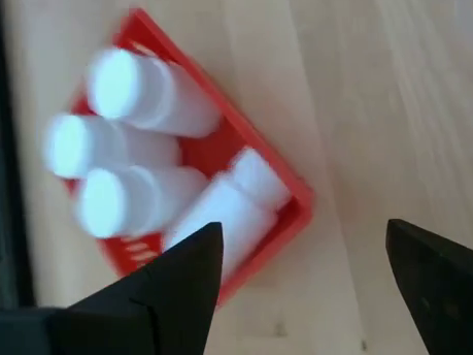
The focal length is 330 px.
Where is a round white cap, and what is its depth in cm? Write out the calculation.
Pixel: (114, 77)
Opposite edges: (114, 49), (114, 119)
Apparent size = 119 - 49 = 70 px
True size: about 3.4 cm
Depth = focal length * true size / apparent size = 330 * 3.4 / 70 = 16.0 cm
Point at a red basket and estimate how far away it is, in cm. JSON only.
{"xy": [208, 153], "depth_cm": 22.2}
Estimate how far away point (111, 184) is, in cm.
16.5
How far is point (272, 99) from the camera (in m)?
0.205
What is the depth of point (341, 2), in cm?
18.7
